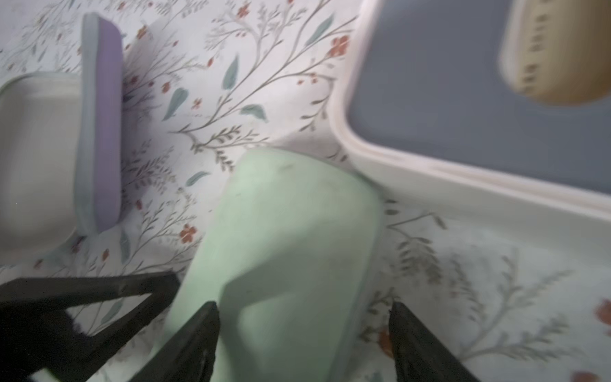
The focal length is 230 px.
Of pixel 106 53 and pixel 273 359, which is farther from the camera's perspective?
pixel 106 53

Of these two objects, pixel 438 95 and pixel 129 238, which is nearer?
pixel 438 95

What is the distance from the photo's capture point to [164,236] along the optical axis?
177 mm

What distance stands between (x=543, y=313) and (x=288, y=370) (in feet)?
0.357

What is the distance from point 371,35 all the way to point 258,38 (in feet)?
0.413

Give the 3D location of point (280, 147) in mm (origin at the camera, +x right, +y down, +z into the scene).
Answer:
(-17, -29, 158)

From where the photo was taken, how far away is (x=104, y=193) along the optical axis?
0.172m

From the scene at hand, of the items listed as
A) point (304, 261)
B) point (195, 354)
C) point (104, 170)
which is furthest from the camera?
point (104, 170)

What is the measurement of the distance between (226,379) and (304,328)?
1.48 inches

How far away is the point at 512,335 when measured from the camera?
10.0cm

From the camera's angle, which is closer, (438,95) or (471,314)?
(438,95)

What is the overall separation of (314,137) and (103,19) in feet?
0.669

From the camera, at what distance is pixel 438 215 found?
0.118 metres

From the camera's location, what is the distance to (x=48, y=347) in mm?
122

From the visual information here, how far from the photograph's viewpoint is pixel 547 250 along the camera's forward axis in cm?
10.1

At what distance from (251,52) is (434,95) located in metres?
0.156

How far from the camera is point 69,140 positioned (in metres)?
0.239

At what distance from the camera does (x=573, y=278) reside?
0.097 metres

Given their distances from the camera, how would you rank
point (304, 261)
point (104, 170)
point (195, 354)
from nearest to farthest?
point (195, 354), point (304, 261), point (104, 170)

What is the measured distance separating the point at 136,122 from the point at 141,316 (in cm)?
16.7

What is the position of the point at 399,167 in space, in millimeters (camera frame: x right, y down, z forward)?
(31, -7, 76)

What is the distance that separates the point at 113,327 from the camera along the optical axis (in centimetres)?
13.8

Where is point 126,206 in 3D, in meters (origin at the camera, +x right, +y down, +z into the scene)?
(-0.156, 0.013, 0.199)
